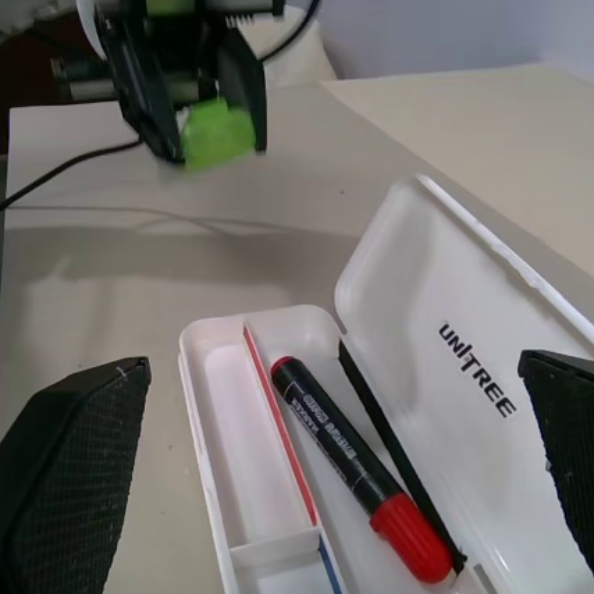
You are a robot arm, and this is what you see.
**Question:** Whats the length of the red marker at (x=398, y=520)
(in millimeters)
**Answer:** 121 mm

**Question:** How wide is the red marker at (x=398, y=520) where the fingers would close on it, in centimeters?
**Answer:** 1.6 cm

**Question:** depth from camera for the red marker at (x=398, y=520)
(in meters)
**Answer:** 0.210 m

